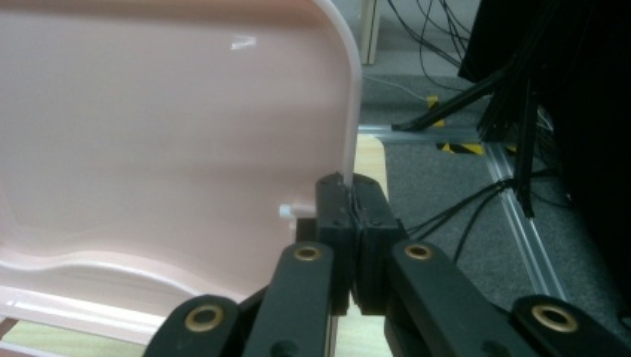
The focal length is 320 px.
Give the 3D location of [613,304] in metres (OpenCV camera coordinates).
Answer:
(0.789, 0.333, 0.848)

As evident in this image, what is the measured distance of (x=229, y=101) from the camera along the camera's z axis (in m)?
0.16

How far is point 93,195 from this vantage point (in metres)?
0.19

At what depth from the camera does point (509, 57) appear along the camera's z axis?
108.7cm

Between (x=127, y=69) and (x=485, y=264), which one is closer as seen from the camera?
(x=127, y=69)

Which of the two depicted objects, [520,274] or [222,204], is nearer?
[222,204]

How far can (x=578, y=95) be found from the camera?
970mm

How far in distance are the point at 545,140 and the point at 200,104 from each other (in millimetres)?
1306

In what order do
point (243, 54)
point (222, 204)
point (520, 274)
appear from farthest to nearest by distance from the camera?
1. point (520, 274)
2. point (222, 204)
3. point (243, 54)

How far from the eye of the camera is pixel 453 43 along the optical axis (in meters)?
1.54

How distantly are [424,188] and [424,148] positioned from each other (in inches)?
7.06

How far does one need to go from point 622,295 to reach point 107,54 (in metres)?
1.22

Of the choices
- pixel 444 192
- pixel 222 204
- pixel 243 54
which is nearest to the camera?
pixel 243 54

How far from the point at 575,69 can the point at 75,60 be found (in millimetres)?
1258

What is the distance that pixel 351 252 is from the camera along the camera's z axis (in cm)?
7.9

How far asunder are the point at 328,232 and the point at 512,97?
1.19 metres

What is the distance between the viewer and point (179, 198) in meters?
0.18

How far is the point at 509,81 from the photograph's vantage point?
3.351ft

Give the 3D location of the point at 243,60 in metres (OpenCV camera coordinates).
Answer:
(-0.035, -0.058, 0.157)

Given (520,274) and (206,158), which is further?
(520,274)

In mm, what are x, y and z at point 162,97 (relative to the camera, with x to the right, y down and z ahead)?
(-80, -43, 170)

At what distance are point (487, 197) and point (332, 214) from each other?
3.667 ft

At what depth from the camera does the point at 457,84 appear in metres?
1.39
